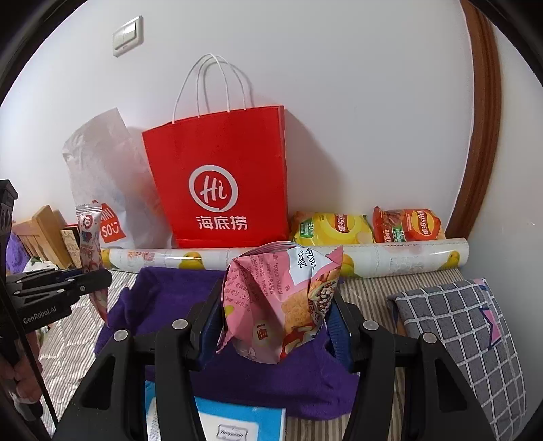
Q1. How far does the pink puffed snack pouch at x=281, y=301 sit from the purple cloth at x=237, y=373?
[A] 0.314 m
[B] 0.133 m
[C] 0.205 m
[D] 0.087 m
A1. [C]

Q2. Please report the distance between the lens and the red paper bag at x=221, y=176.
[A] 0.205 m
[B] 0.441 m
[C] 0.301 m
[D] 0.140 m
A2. [C]

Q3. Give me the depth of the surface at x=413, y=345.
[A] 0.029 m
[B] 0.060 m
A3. [B]

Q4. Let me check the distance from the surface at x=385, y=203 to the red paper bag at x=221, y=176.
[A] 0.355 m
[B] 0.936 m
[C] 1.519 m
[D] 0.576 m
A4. [A]

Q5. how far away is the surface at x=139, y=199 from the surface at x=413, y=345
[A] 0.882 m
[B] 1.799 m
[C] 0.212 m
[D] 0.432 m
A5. [D]

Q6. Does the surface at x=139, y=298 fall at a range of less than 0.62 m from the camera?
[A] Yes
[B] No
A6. [A]

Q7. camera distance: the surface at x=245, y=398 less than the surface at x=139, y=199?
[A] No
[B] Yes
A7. [B]

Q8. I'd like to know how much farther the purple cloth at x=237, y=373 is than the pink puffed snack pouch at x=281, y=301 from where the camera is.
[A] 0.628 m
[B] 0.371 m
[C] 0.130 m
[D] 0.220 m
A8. [C]

